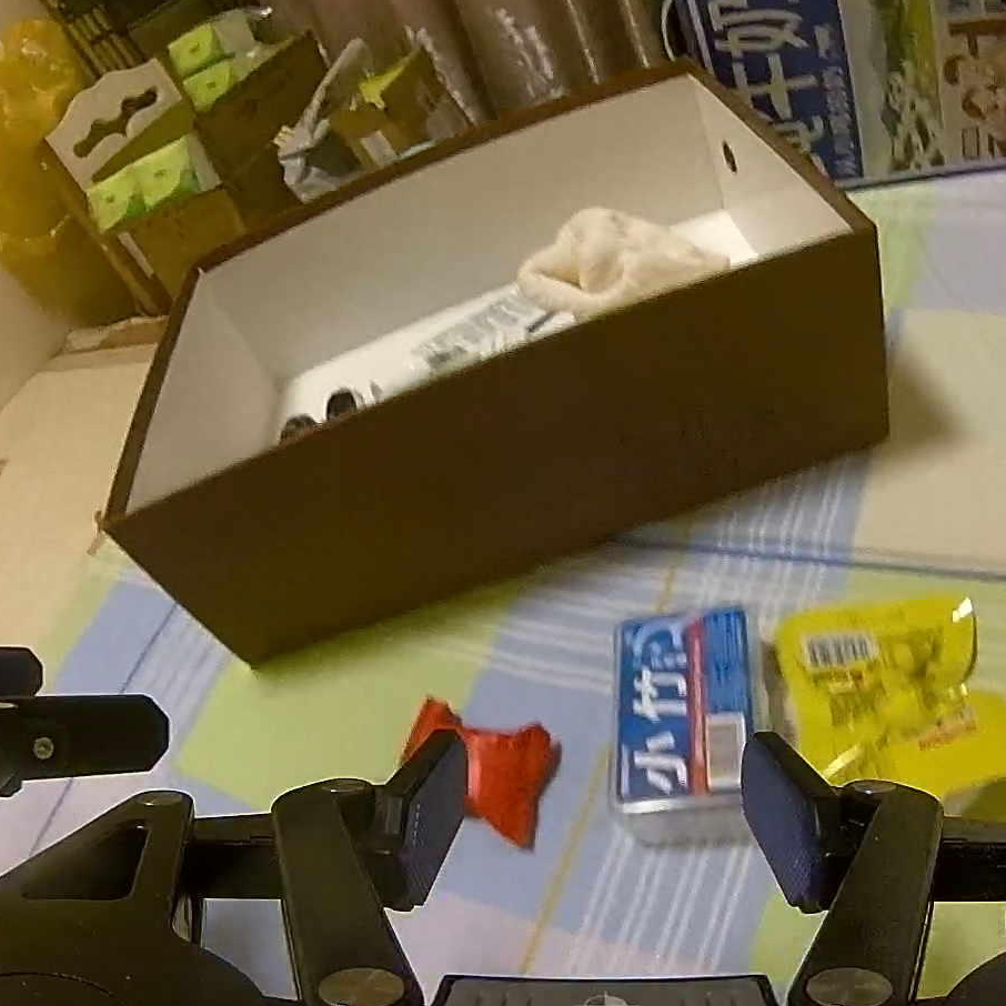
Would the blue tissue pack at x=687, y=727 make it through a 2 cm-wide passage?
No.

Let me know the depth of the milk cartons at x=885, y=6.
40 cm.

